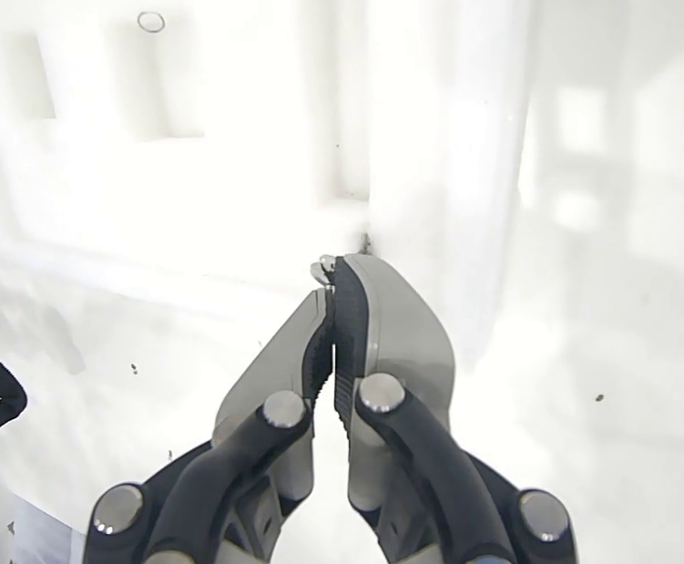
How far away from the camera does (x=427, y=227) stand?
0.148m

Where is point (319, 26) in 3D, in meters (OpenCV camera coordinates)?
(-0.009, -0.084, 0.143)

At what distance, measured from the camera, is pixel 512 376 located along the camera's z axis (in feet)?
0.628

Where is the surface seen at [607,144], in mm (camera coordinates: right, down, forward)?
(89, -46, 144)

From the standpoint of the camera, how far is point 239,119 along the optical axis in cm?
16.9

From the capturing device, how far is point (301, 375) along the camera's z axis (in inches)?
3.71

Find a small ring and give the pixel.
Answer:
(149, 21)

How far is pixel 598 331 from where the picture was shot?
6.60 inches

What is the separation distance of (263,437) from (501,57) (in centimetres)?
11.6

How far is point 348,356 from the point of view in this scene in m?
0.108

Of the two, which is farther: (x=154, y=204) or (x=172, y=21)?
(x=154, y=204)

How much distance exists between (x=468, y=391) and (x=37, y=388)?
0.425 m

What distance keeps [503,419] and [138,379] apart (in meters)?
0.265

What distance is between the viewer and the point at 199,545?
0.061 m

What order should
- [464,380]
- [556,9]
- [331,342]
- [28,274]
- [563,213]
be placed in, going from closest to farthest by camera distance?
[331,342] < [556,9] < [563,213] < [464,380] < [28,274]

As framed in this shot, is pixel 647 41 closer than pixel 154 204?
Yes

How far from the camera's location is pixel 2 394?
12.86 inches

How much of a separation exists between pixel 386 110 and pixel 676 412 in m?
0.161
